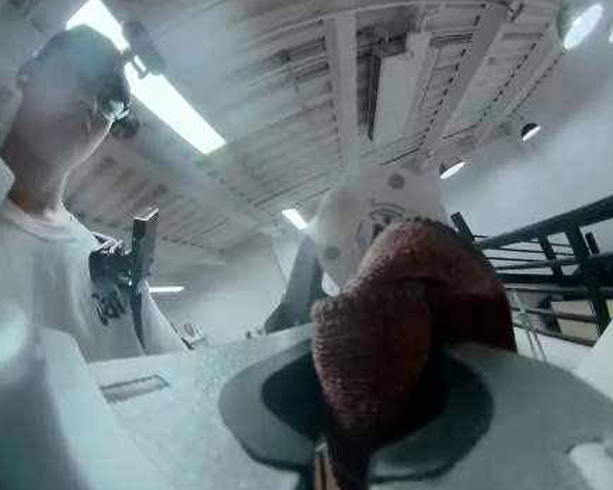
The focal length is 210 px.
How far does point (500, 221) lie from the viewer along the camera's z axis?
369.4cm

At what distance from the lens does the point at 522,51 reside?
1388 millimetres

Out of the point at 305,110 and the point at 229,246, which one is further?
the point at 229,246

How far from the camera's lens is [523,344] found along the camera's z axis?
1.048 metres

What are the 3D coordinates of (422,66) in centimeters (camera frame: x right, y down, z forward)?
(106.4, -177.6, 144.6)

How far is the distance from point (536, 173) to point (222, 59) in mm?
7314

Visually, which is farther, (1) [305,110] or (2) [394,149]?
(2) [394,149]

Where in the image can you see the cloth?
(389, 308)

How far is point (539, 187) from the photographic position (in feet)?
11.154

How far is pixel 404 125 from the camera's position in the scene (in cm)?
239.9

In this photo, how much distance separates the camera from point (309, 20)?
0.864 metres

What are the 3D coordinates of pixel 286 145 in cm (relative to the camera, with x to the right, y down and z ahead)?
(-29.5, -126.4, 260.0)

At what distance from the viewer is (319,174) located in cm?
365.1

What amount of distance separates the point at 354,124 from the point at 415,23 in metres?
1.230

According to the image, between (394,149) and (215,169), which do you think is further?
(394,149)

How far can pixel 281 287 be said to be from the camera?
16.218 feet

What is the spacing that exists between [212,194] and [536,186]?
24.032 ft

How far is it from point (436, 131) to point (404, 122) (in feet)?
4.542
